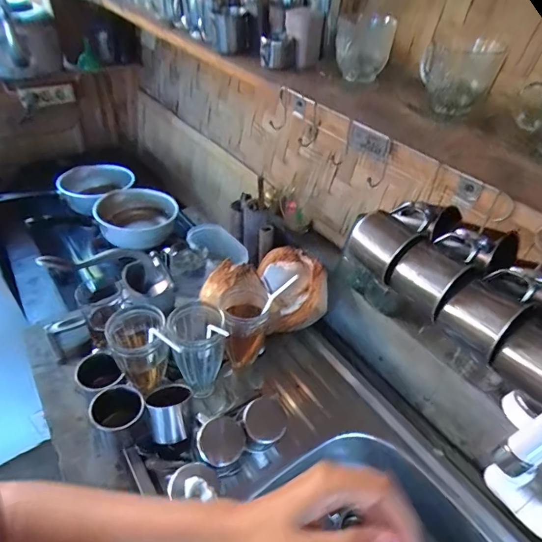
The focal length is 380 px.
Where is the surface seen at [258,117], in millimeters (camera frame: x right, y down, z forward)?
(-30, -380, 949)

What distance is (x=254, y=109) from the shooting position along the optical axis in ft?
3.074

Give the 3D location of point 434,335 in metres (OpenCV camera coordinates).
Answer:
(0.271, 0.107, 0.636)

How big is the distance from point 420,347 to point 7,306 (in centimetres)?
101.7

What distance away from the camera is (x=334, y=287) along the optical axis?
0.760 meters

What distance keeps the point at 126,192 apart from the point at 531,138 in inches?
34.69

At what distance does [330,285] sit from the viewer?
767mm

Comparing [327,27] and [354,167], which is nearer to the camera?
[327,27]

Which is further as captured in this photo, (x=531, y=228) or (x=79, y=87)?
(x=79, y=87)

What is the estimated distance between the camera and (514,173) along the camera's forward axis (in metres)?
0.389

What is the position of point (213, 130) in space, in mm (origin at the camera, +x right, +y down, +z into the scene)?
(-174, -426, 1163)

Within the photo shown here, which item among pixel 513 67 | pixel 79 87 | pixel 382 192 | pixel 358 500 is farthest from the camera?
pixel 79 87

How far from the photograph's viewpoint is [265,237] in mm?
816

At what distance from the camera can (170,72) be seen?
4.112 ft

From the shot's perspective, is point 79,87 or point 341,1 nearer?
point 341,1

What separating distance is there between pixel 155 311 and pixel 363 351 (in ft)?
1.329

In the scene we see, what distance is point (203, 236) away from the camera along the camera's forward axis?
948mm

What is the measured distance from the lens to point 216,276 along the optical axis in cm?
68.7

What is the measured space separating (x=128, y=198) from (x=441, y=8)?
0.788 m

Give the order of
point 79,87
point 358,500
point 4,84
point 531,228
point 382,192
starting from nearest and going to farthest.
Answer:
point 358,500 → point 531,228 → point 382,192 → point 4,84 → point 79,87

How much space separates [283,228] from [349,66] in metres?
0.343

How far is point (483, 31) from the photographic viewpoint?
1.676 feet

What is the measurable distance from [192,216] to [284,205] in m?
0.536
